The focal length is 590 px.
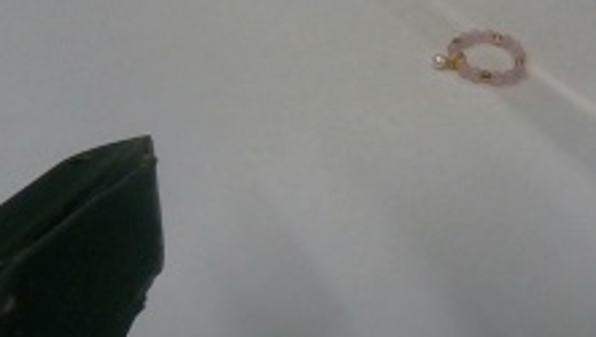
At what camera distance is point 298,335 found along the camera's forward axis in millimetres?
145

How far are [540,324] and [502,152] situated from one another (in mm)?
54

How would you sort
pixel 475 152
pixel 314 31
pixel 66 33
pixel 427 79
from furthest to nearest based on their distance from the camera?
pixel 66 33
pixel 314 31
pixel 427 79
pixel 475 152

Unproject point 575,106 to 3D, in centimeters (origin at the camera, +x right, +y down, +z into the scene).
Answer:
(8.7, -1.9, 17.4)

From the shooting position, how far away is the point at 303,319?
14.7 cm

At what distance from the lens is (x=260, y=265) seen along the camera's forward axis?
0.522 ft

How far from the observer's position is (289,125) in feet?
0.62

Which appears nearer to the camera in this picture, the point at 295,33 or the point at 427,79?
the point at 427,79

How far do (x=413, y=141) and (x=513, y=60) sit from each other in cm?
5.0

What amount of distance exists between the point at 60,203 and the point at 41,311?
0.01m

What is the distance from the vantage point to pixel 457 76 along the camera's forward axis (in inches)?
7.51

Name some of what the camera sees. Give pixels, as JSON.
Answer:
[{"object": "bracelet", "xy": [484, 55]}]

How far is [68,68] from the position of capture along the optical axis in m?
0.23

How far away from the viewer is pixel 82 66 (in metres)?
0.23

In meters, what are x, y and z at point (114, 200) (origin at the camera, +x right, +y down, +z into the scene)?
(-0.023, 0.004, 0.080)

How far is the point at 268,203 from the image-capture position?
0.17 m

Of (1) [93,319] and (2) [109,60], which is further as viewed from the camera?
(2) [109,60]
